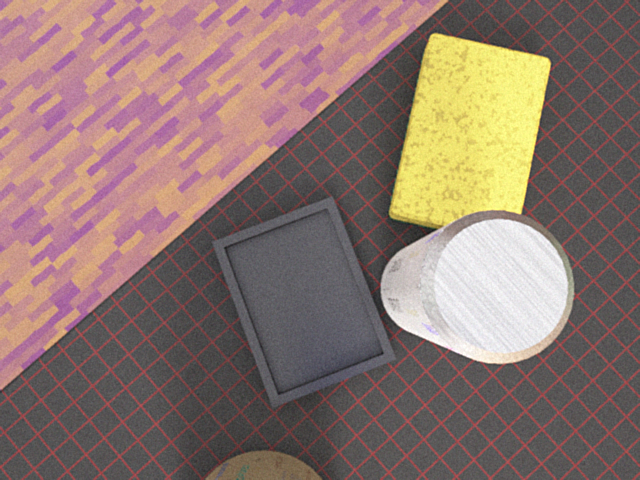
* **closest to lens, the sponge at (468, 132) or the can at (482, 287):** the can
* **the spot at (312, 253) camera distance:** 12.5 inches
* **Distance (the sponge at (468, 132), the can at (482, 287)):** 5.6 inches
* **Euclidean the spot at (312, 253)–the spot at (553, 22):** 8.0 inches
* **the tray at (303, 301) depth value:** 12.4 inches
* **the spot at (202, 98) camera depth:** 46.4 inches
